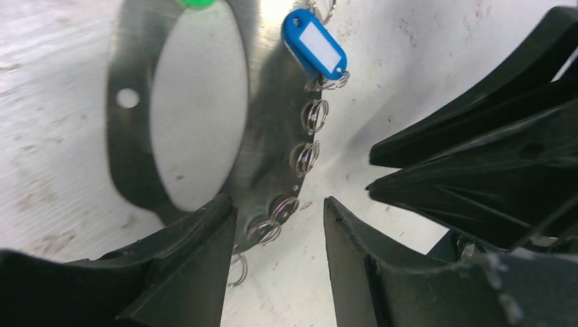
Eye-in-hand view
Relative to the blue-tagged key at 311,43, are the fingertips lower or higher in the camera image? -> Lower
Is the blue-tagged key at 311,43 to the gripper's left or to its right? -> Right
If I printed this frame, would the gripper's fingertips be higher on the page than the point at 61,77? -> No
